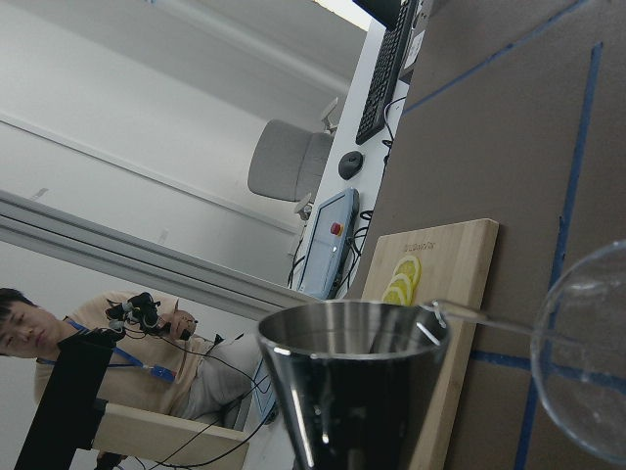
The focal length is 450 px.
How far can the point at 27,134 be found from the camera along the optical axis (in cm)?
234.6

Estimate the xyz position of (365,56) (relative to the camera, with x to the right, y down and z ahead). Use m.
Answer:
(0.178, -0.624, 1.567)

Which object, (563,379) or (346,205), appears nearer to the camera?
(563,379)

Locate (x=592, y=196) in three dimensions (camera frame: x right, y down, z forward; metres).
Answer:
(0.240, -0.036, 0.391)

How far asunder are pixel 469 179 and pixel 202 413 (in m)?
1.437

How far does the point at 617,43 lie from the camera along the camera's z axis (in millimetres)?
423

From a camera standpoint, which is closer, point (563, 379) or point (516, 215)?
point (563, 379)

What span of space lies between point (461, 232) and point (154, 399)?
148.0cm

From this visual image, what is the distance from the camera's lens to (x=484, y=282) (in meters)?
0.470

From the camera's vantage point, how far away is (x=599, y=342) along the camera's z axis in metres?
0.152

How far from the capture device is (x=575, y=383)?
0.145m

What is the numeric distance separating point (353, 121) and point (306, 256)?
0.468 metres

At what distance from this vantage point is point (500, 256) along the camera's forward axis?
469 mm

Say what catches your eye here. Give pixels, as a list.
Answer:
- jigger (347, 372)
- glass (588, 352)

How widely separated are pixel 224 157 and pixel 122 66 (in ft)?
2.444

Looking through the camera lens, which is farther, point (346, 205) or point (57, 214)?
point (346, 205)

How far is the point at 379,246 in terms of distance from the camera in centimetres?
69.2

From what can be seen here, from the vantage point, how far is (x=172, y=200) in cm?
257.7
